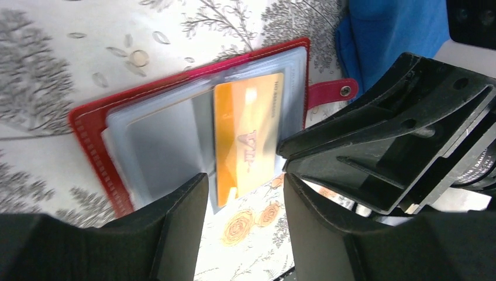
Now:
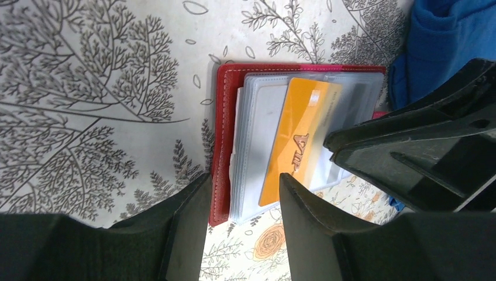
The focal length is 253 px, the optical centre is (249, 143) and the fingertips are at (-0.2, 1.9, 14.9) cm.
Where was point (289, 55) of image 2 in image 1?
[212, 34]
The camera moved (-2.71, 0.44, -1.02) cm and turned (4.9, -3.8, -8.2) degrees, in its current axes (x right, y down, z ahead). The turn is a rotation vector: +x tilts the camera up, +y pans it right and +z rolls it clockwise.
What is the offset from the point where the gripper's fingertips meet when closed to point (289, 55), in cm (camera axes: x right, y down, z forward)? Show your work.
In image 1: (212, 34)
Lens distortion: small
With the camera's turn undone = (212, 34) rotated by (-4.9, 3.8, 8.2) degrees = (244, 56)
Disparity in x = 244 - 289 = -45 px
Pixels from centre = 244 - 249 = -5 px
Depth = (focal length · move right - pixels from centre · move ahead) / disparity = (253 · (-2.71) - (-5) · (-1.02)) / (-45) = (-685.63 - 5.1) / (-45) = -690.73 / (-45) = 15.3 cm
Right of the camera = (x - centre x) · depth / focal length = (289 - 249) · 15.3 / 253 = 2.4 cm
Down from the camera = (y - centre y) · depth / focal length = (55 - 143) · 15.3 / 253 = -5.3 cm
From the fingertips = (right, down, depth) - fingertips = (2.4, -5.3, 15.3) - (-0.2, 1.9, 14.9) = (2.6, -7.2, 0.4) cm
Would the fingertips close on that exact spot? no
